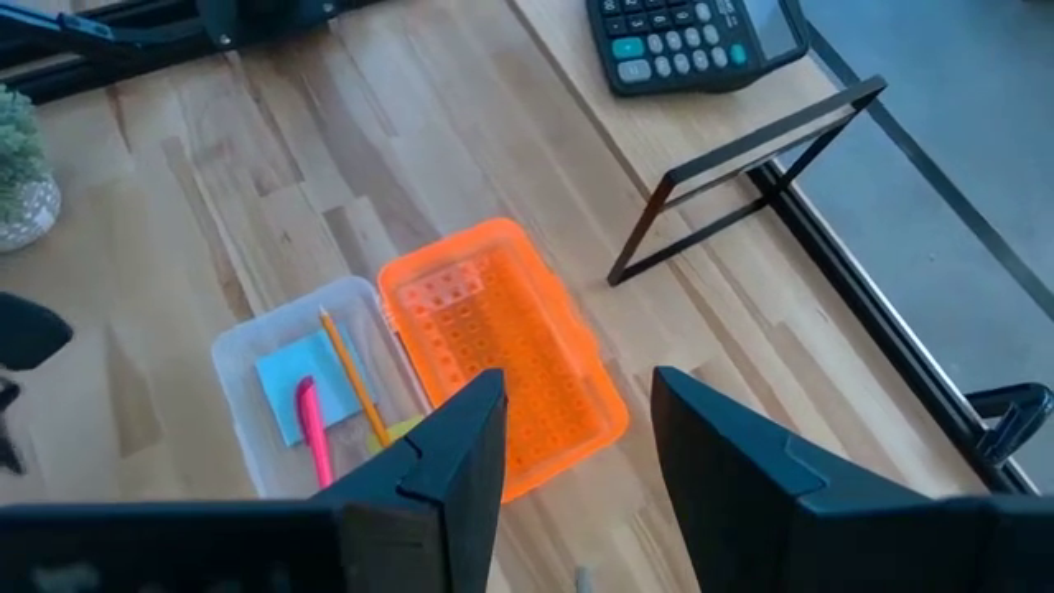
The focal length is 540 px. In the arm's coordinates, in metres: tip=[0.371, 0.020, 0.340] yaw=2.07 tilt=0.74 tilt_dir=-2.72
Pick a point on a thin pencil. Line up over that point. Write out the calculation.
Thin pencil: at (356, 379)
Where the gripper would land: (518, 481)
Gap right in the picture ≈ -0.133 m
Gap up in the picture ≈ 0.076 m
Picture right, in the arm's axes = (cos(yaw), sin(yaw)) = (cos(2.07), sin(2.07)) = (-0.479, 0.878)
Picture up, in the arm's axes = (-sin(yaw), cos(yaw)) = (-0.878, -0.479)
Move = gap right × picture right + gap up × picture up = -0.133 × (-0.479, 0.878) + 0.076 × (-0.878, -0.479) = (-0.003, -0.153) m
Goal = tip + move = (0.371, 0.020) + (-0.003, -0.153) = (0.368, -0.133) m
Distance to move = √((-0.003)² + (-0.153)²) = 0.153 m
Lined up before the move (within 0.02 m)? 0.153 ≥ 0.02, so no
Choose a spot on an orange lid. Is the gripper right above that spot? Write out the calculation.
Orange lid: at (506, 350)
Where the gripper would land: (518, 481)
Gap right in the picture ≈ -0.013 m
Gap up in the picture ≈ 0.110 m
Picture right, in the arm's axes = (cos(yaw), sin(yaw)) = (cos(2.07), sin(2.07)) = (-0.479, 0.878)
Picture up, in the arm's axes = (-sin(yaw), cos(yaw)) = (-0.878, -0.479)
Move = gap right × picture right + gap up × picture up = -0.013 × (-0.479, 0.878) + 0.110 × (-0.878, -0.479) = (-0.090, -0.064) m
Goal = tip + move = (0.371, 0.020) + (-0.090, -0.064) = (0.281, -0.044) m
Distance to move = √((-0.090)² + (-0.064)²) = 0.110 m
Lined up (within 0.02 m)? 0.110 ≥ 0.02, so no
